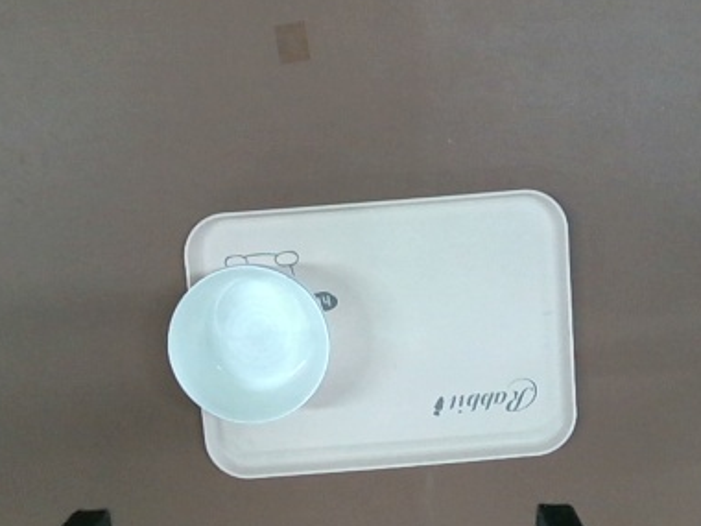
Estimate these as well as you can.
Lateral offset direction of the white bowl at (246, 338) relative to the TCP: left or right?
left
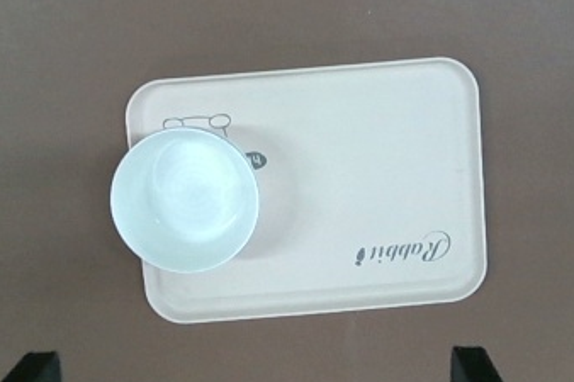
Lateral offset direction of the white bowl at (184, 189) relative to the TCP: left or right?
left
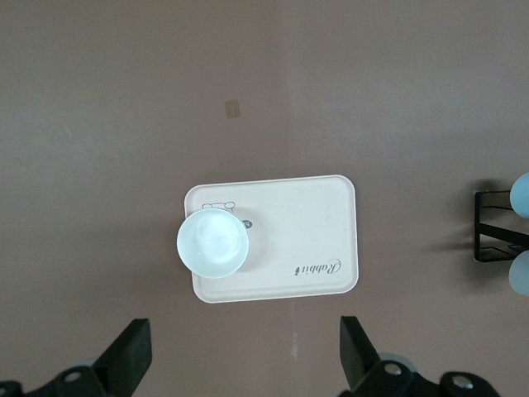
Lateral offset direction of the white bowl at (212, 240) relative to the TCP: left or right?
left
